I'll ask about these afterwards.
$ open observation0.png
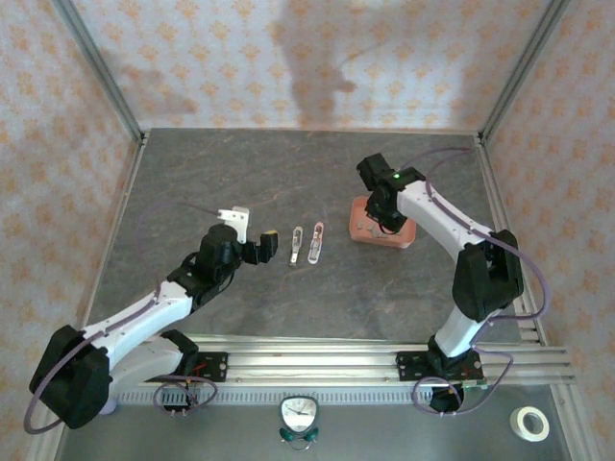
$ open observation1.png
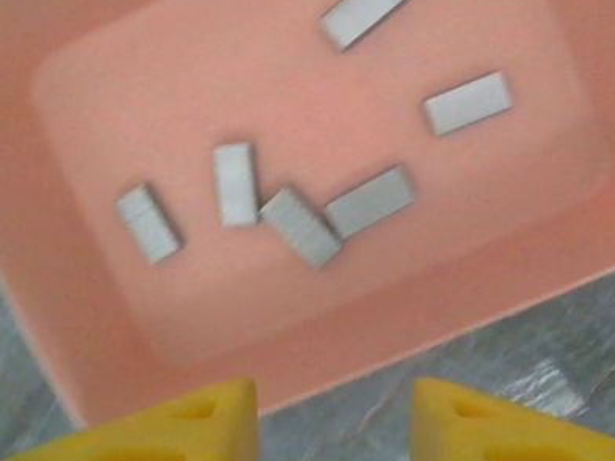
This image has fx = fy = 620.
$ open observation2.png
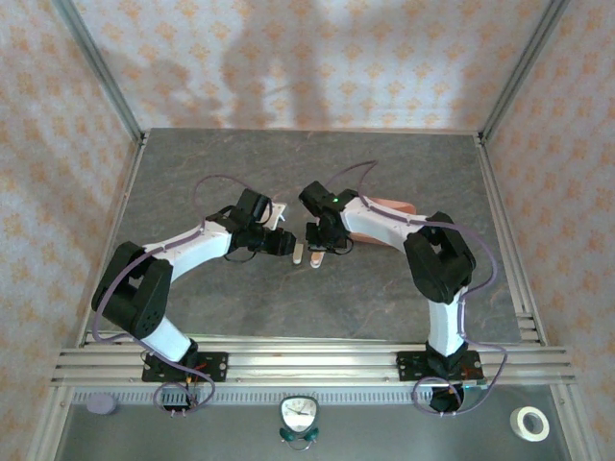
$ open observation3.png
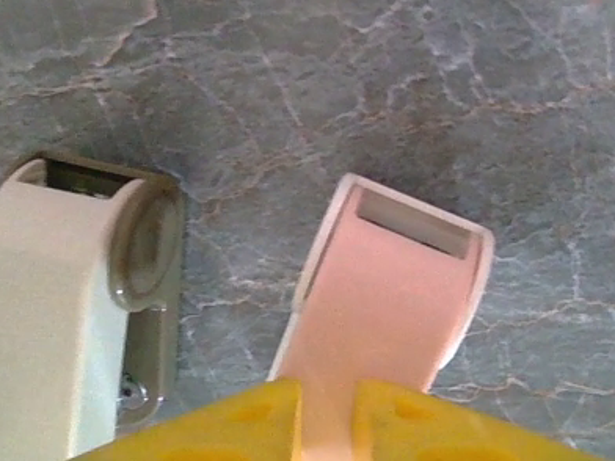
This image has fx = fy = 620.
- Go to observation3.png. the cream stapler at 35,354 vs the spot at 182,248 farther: The spot at 182,248
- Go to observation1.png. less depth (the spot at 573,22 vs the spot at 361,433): The spot at 573,22
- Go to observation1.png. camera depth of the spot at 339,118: 7.7 in
